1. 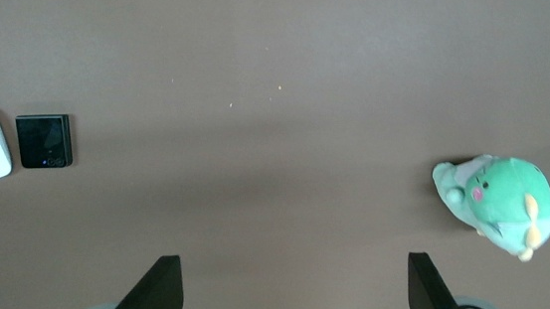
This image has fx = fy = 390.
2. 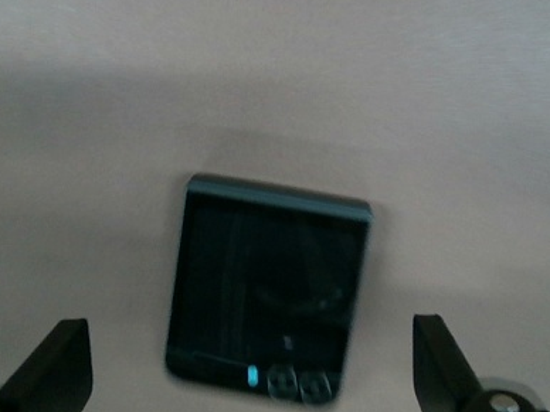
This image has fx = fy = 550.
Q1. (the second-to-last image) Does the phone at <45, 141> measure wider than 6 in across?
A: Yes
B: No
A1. B

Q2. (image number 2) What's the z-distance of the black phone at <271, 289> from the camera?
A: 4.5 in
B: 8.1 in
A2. B

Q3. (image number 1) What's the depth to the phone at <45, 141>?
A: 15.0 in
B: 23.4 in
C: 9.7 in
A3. B

